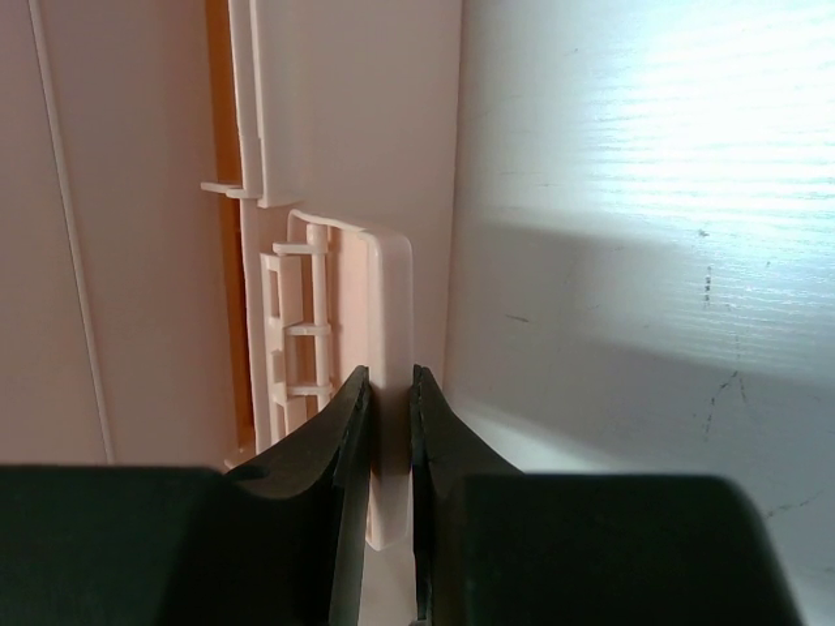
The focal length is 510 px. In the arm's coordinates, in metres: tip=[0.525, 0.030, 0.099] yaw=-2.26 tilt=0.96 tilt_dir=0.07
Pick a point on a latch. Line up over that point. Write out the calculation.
Latch: at (388, 294)
Where the gripper would land: (545, 326)
Offset right in the image: about 0.012 m (measured parallel to the ground, though from here the point appears left of the landing spot)
Offset up in the image: about 0.028 m
Image right, in the arm's axes = (cos(yaw), sin(yaw)) = (cos(-2.26), sin(-2.26)) = (-0.636, -0.772)
Image up, in the arm's axes = (-sin(yaw), cos(yaw)) = (0.772, -0.636)
Move = offset right * image right + offset up * image up = 0.012 * (-0.636, -0.772) + 0.028 * (0.772, -0.636) = (0.014, -0.027) m
Target = tip + move = (0.525, 0.030) + (0.014, -0.027) = (0.539, 0.003) m
Length of the move = sqrt(0.014^2 + (-0.027)^2) = 0.030 m
Lined up before the move (within 0.02 m)? 0.030 >= 0.02, so no
